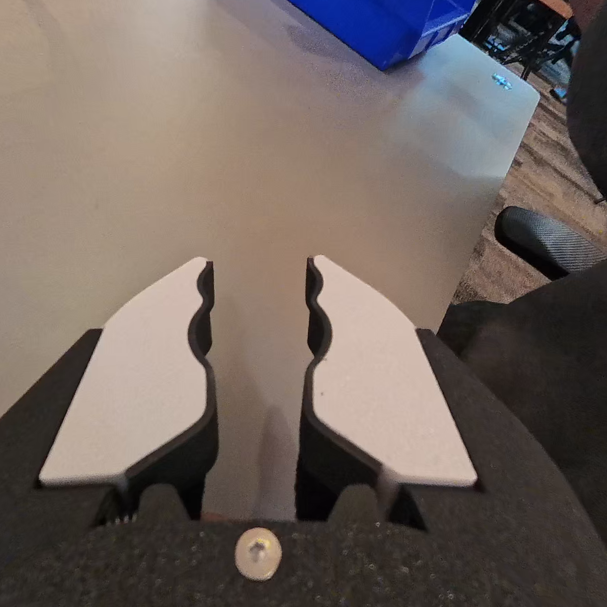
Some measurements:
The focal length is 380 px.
Could you check which is nearer to the camera, the point at x=351, y=356 or the point at x=287, y=490?
=> the point at x=351, y=356
How far away from the viewer does the point at x=577, y=34 sit (centimetres)?
=> 316.8 cm
Work out how far the point at x=96, y=123 is from the camera's viewpoint. Measure in centimetres.
=> 22.4 cm
Estimate the distance from the camera to the point at x=348, y=472. Measure in centimetres.
=> 7.0 cm
What distance separates the point at x=348, y=472 from the point at x=96, y=123 (centimetres)?
=> 25.3 cm
